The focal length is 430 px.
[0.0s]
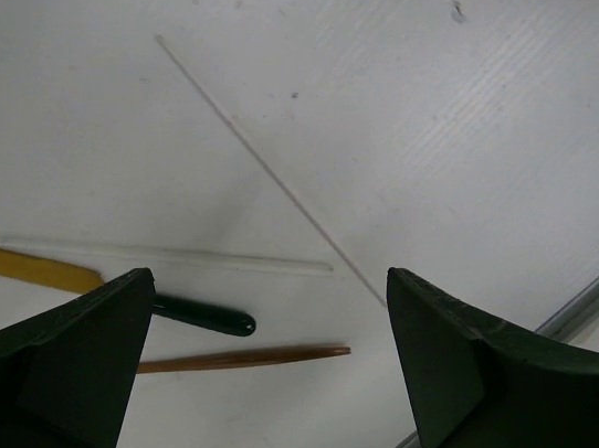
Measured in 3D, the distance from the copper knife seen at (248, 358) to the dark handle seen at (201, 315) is 0.043 m.
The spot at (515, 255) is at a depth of 0.261 m.
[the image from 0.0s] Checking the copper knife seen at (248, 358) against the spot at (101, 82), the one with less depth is the spot at (101, 82).
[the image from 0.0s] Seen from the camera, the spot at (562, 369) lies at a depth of 0.060 m.
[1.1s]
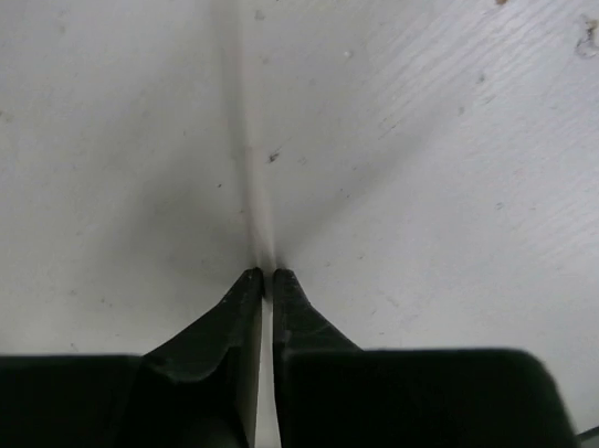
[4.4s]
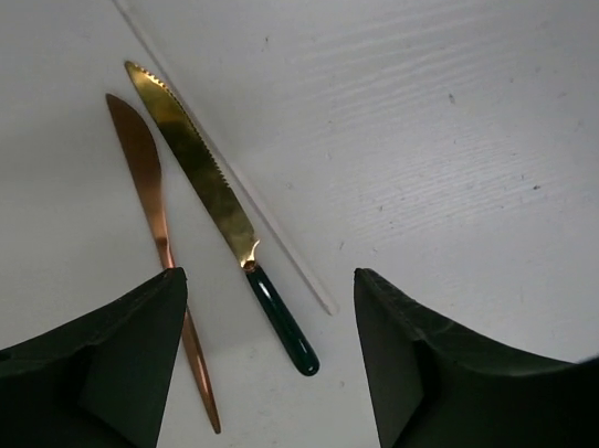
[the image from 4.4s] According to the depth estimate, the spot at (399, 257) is 0.245 m from the camera.
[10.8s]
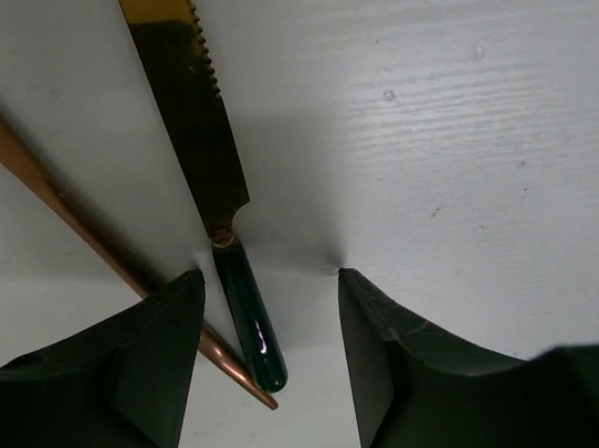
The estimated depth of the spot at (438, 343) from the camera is 0.082 m.
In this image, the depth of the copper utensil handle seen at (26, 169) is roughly 0.114 m.
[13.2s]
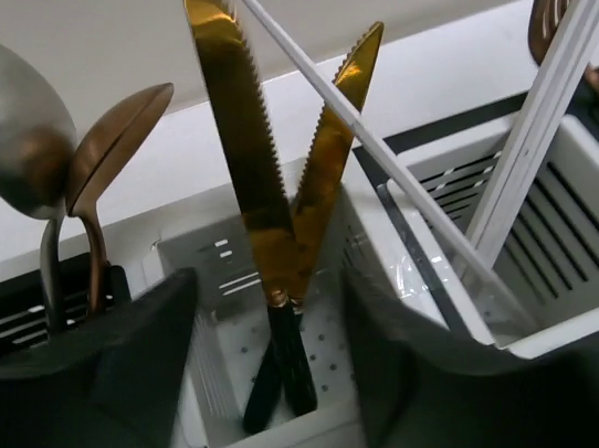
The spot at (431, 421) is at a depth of 0.062 m.
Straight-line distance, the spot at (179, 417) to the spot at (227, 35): 0.111 m.
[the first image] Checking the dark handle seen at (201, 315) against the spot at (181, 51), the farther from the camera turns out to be the dark handle seen at (201, 315).
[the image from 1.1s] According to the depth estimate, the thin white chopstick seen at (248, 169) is 0.125 m from the camera.
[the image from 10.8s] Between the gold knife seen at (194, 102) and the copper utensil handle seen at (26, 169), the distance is 0.051 m.
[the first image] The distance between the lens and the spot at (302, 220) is 0.240 m.
